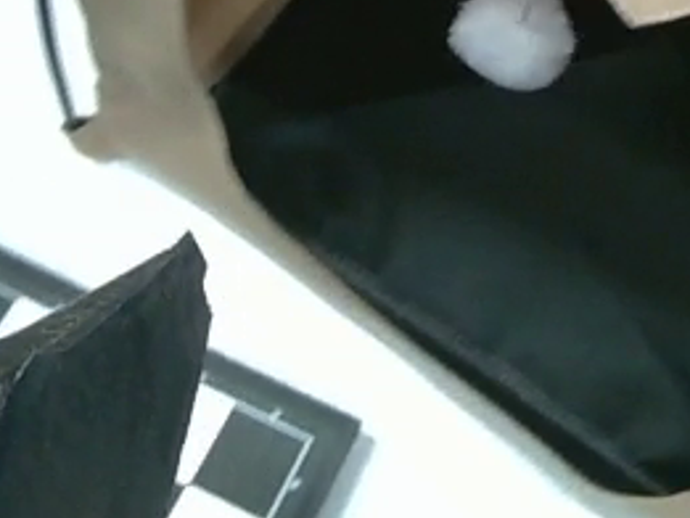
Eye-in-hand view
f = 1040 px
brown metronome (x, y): not in this picture
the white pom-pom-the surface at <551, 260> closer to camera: the white pom-pom
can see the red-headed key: N
